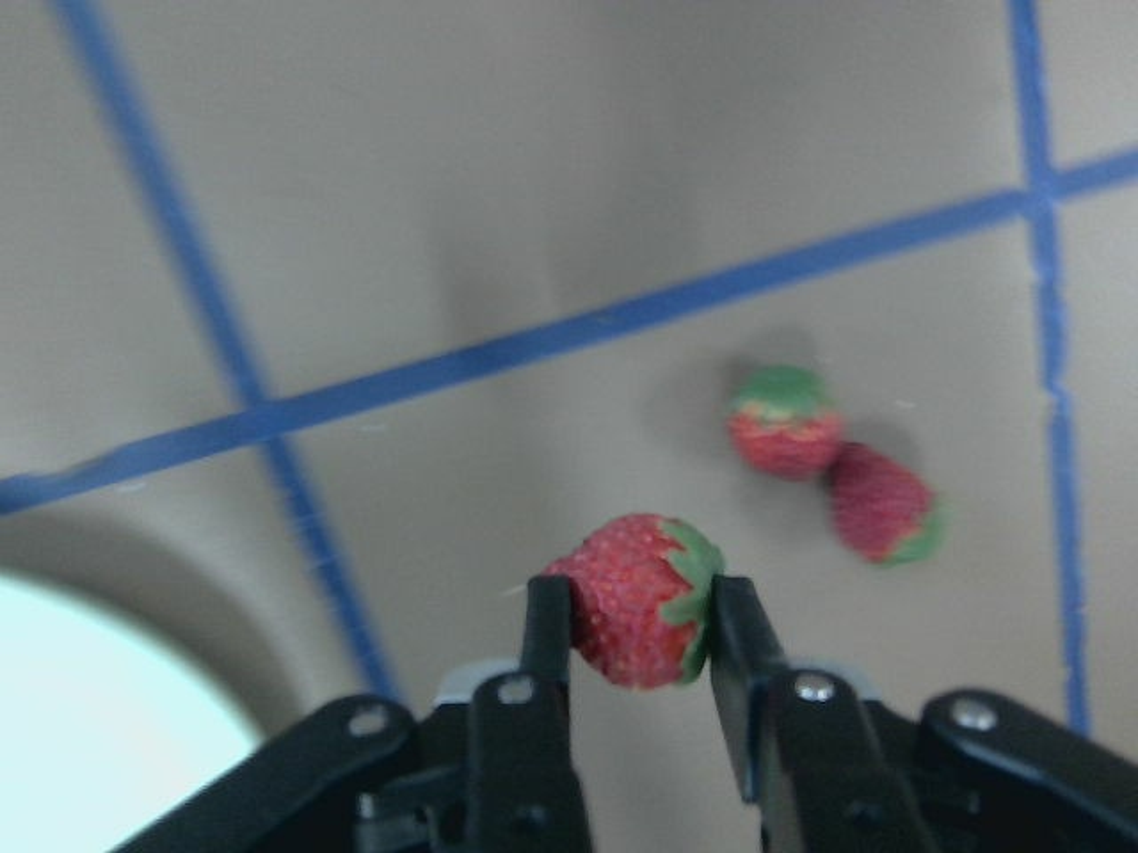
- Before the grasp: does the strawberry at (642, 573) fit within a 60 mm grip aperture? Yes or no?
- yes
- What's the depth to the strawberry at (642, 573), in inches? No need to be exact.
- 6 in
